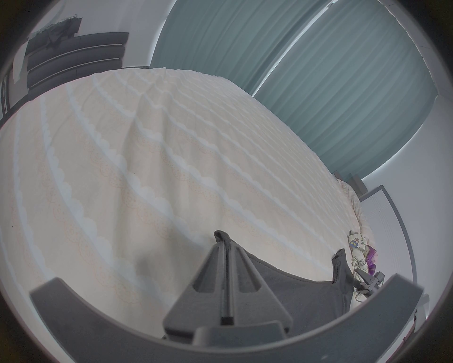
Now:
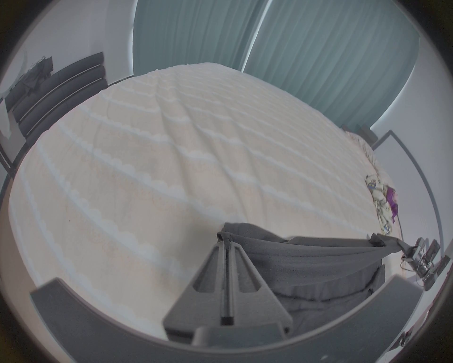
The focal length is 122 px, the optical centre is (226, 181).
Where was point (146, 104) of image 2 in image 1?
[126, 104]
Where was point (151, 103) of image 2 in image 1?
[132, 103]
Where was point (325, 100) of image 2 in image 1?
[325, 144]
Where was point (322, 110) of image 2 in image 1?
[319, 153]
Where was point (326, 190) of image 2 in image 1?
[306, 256]
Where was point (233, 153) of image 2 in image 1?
[200, 200]
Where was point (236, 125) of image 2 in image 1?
[219, 159]
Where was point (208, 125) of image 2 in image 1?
[184, 151]
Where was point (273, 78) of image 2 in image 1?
[280, 111]
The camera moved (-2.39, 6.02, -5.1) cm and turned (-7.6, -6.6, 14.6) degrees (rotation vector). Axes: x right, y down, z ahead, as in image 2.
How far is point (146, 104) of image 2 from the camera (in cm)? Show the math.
Same point in image 1: (126, 104)
Lens distortion: too large to triangulate
Depth: about 23.5 cm
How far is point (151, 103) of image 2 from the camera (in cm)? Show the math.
Same point in image 1: (132, 103)
Lens distortion: too large to triangulate
Depth: about 24.2 cm
